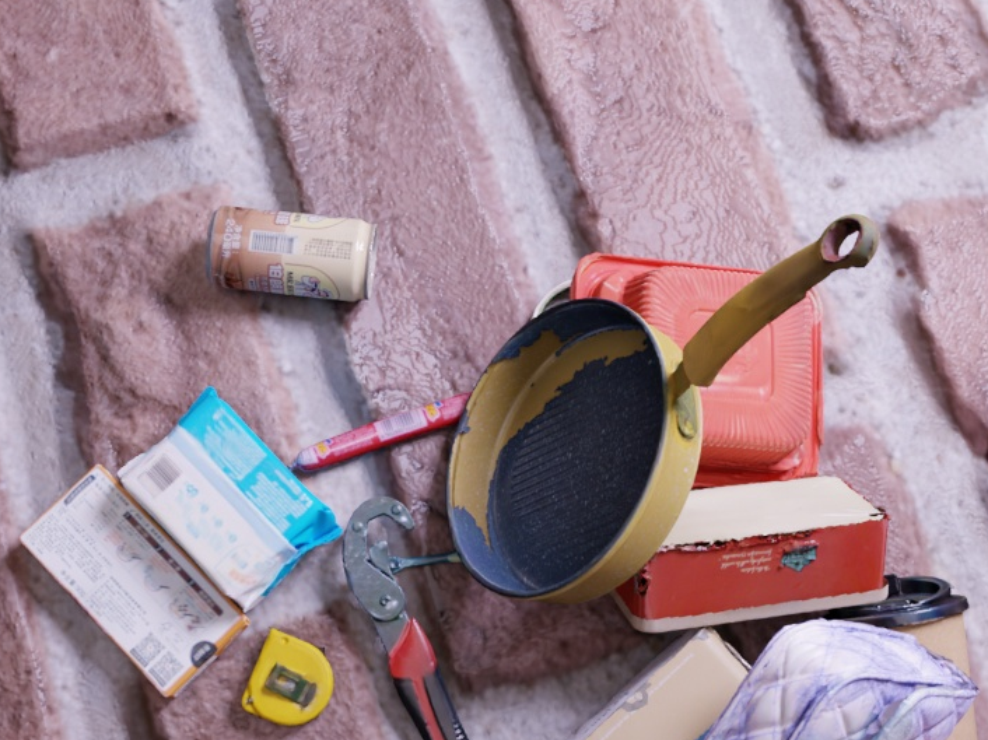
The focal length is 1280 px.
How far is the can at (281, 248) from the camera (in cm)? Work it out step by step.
Edges: (208, 245), (374, 263)
Actual size ~ 11.8 cm
Size in the image = sqrt((374 - 208)**2 + (263 - 245)**2) = 167 px
Distance from the camera = focal length * actual size / size in the image = 1280 * 11.8 / 167 = 90.4 cm
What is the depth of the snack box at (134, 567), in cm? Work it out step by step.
Edges: (59, 498), (213, 660)
Actual size ~ 15.2 cm
Size in the image = sqrt((213 - 59)**2 + (660 - 498)**2) = 224 px
Distance from the camera = focal length * actual size / size in the image = 1280 * 15.2 / 224 = 86.9 cm
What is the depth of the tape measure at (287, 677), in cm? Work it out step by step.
Edges: (308, 641), (273, 723)
Actual size ~ 5.9 cm
Size in the image = sqrt((308 - 273)**2 + (723 - 641)**2) = 89 px
Distance from the camera = focal length * actual size / size in the image = 1280 * 5.9 / 89 = 84.9 cm
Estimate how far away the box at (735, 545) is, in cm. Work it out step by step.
Edges: (615, 591), (884, 554)
Actual size ~ 17.4 cm
Size in the image = sqrt((884 - 615)**2 + (591 - 554)**2) = 272 px
Distance from the camera = focal length * actual size / size in the image = 1280 * 17.4 / 272 = 81.9 cm
